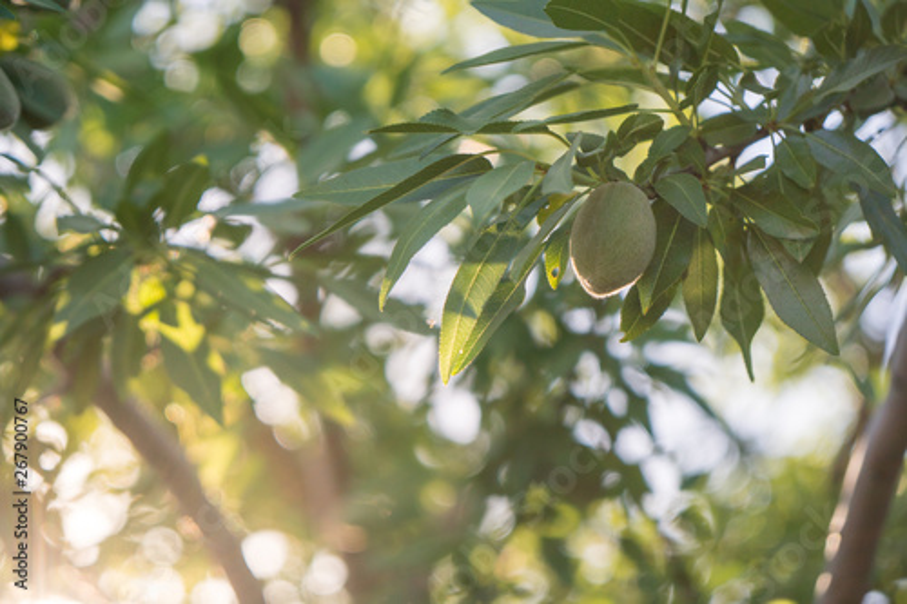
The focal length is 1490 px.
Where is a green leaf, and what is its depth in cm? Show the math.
Pixel: (399, 193)
Opposite edges: (291, 254), (479, 156)
Size in pixels = √((479 − 291)² + (254 − 156)²) = 212 px
Actual size ≈ 7.7 cm
Depth = focal length × actual size ÷ size in pixels = 1490 × 7.7 ÷ 212 = 54.1 cm
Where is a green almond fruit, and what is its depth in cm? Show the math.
Pixel: (612, 238)
Opposite edges: (595, 296), (626, 184)
Size in pixels = √((626 − 595)² + (296 − 184)²) = 116 px
Actual size ≈ 4.1 cm
Depth = focal length × actual size ÷ size in pixels = 1490 × 4.1 ÷ 116 = 52.7 cm
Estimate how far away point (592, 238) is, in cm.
51.8
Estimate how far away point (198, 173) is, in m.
0.70
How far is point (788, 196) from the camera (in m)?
0.56
